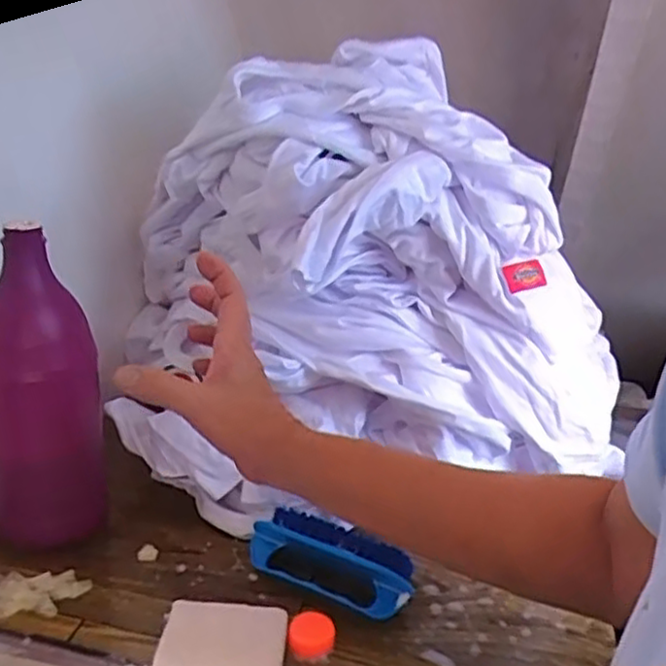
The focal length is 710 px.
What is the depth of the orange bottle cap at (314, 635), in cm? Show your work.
Edges: (311, 610), (311, 660)
True size across the line of sight ≈ 3.4 cm
Size in the image = 660 - 610 = 50 px
Depth = focal length × true size / size in the image = 710 × 3.4 / 50 = 48.3 cm
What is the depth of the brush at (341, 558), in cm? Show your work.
Edges: (254, 527), (413, 595)
True size across the line of sight ≈ 12.8 cm
Size in the image = √((413 - 254)² + (595 - 527)²) = 173 px
Depth = focal length × true size / size in the image = 710 × 12.8 / 173 = 52.5 cm
